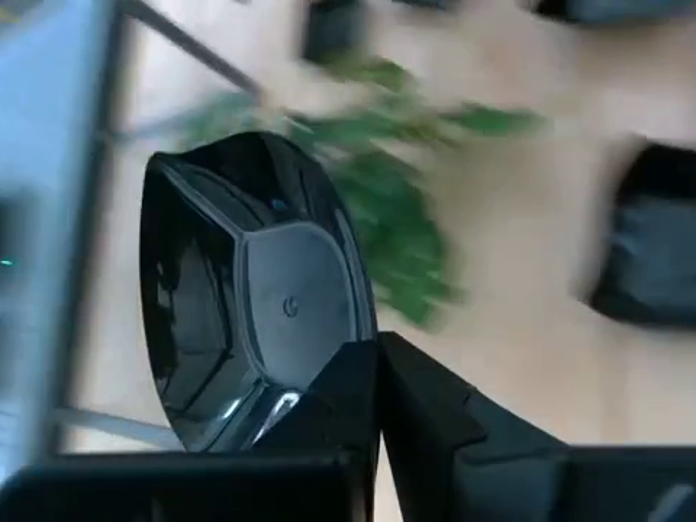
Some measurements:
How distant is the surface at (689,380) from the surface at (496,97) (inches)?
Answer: 7.5 in.
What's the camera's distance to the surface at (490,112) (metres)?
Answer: 0.242 m.
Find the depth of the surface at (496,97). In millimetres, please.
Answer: 306 mm.
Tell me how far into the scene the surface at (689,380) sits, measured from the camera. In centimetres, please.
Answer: 22.6 cm.
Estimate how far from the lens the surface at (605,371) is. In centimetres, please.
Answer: 24.4 cm.
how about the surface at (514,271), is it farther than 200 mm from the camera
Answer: Yes.
